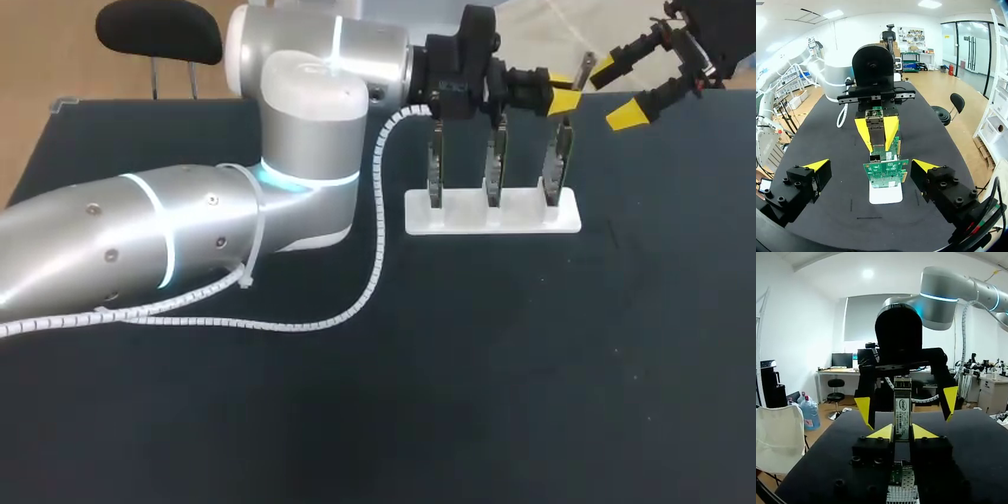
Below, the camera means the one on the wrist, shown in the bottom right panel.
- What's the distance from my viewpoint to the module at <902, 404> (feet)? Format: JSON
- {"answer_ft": 0.4}
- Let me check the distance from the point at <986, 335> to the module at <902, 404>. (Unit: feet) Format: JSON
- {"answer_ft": 11.5}
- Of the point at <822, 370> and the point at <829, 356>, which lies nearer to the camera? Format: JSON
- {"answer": "point at <822, 370>"}
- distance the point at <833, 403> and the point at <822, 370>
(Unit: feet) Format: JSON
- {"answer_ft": 2.5}
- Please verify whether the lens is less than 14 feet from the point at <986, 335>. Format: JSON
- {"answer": true}
